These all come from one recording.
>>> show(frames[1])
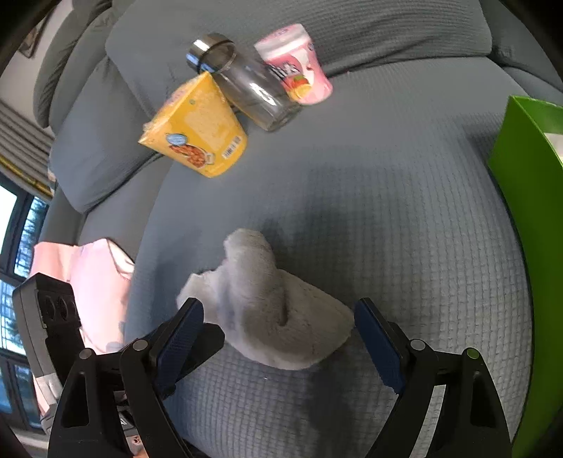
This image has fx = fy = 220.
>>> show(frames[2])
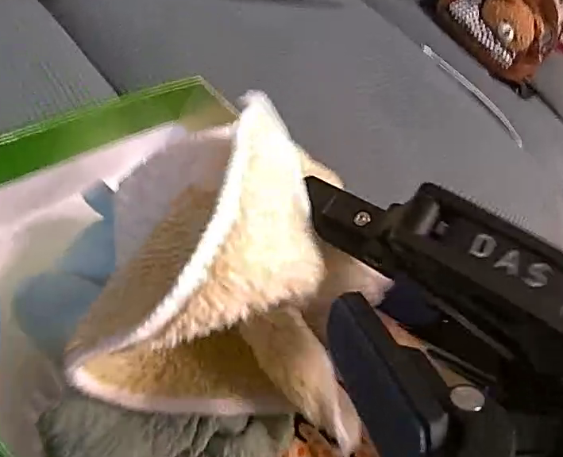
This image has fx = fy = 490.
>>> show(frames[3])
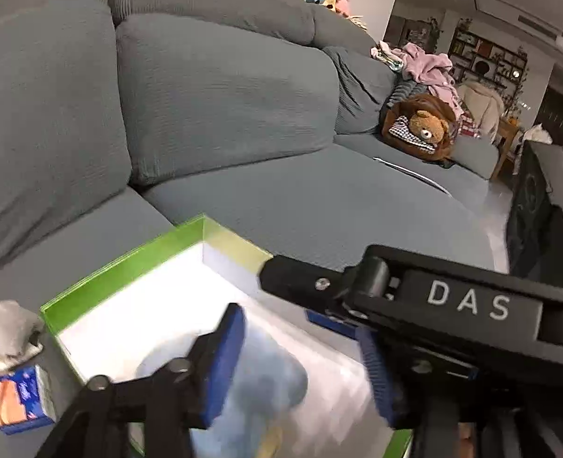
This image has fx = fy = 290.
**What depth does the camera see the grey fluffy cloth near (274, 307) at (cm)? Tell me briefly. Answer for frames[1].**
Estimated at 12.0 cm.

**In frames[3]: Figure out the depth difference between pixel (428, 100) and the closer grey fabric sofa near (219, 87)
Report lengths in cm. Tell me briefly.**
Looks like 50.9 cm.

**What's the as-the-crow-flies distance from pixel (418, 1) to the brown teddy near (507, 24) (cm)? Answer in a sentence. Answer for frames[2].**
It comes to 22.9 cm.

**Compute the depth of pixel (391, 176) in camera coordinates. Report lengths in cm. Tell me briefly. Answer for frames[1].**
Somewhere near 14.9 cm.

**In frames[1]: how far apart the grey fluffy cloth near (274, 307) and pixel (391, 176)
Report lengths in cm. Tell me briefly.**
roughly 12.9 cm

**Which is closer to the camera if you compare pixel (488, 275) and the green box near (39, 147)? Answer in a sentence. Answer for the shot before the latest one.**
Pretty sure it's pixel (488, 275).

